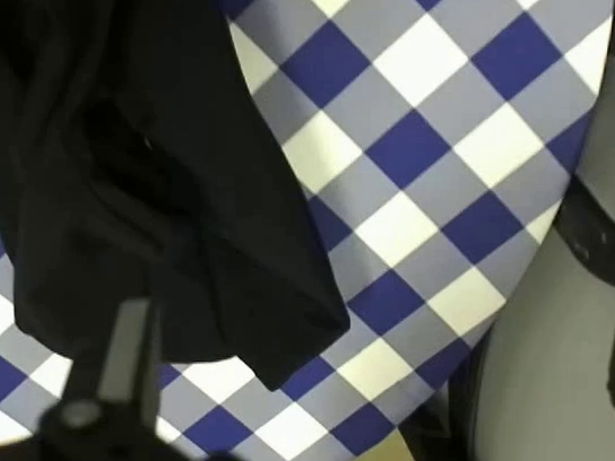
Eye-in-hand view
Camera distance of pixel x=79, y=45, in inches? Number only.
17.0
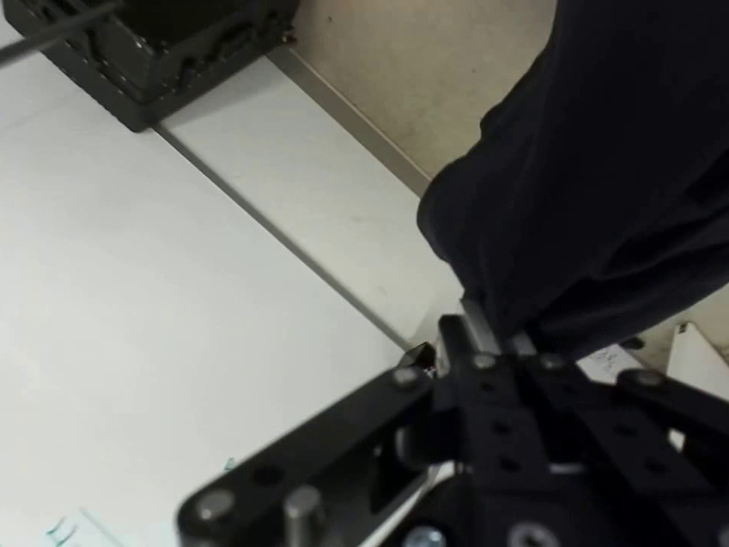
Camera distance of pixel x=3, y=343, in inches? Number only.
43.0
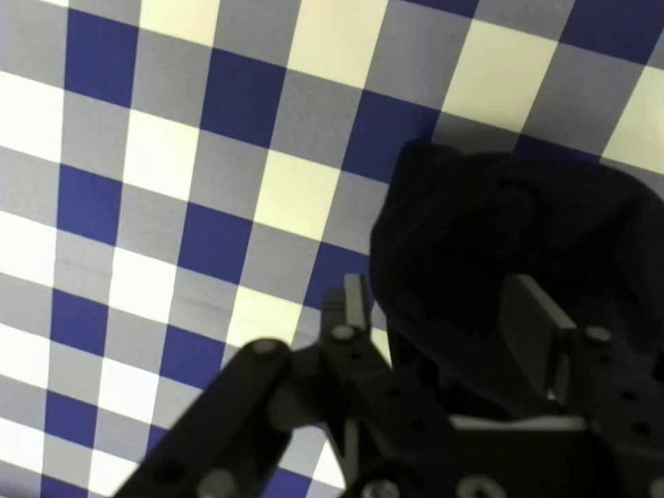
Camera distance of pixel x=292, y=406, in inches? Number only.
4.5
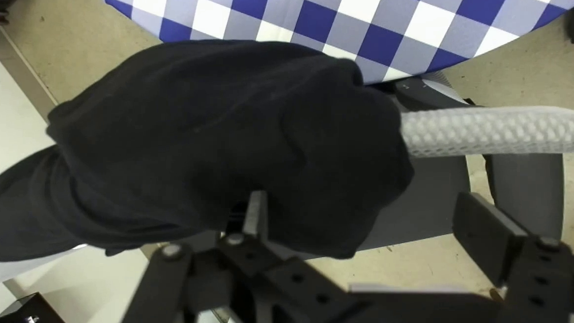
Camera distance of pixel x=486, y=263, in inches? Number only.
5.4
